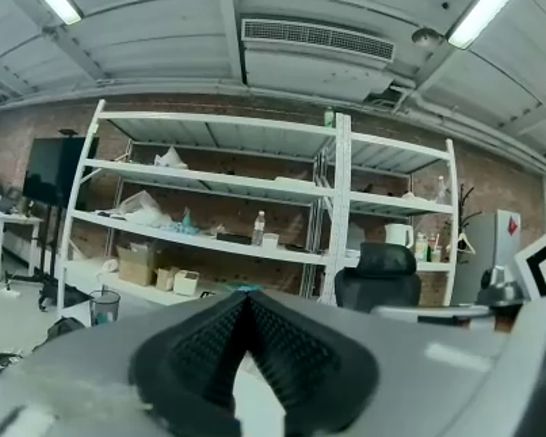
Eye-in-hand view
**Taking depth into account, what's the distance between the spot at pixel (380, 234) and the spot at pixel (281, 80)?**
168 cm

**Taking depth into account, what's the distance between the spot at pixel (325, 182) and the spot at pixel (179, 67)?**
202 cm

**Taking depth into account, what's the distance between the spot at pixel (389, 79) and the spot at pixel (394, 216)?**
122 cm

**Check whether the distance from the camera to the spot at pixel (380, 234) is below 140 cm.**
Nope

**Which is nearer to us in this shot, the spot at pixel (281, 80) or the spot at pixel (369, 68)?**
The spot at pixel (369, 68)

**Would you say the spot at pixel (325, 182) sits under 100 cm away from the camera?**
Nope

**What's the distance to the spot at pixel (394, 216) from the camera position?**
186 cm

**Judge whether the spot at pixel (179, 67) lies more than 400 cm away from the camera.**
Nope

